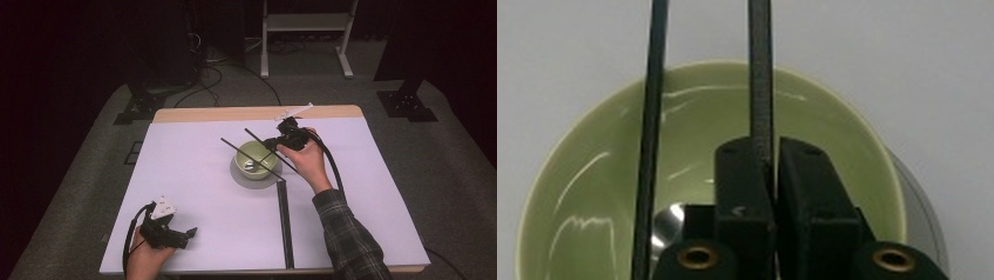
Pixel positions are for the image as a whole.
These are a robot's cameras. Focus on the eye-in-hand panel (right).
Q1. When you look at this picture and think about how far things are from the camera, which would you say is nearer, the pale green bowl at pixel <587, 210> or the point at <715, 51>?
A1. the pale green bowl at pixel <587, 210>

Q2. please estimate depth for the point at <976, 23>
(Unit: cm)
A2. about 27.7 cm

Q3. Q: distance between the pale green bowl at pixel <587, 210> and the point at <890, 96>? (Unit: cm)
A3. about 15.9 cm

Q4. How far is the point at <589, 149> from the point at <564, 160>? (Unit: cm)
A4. about 1.1 cm

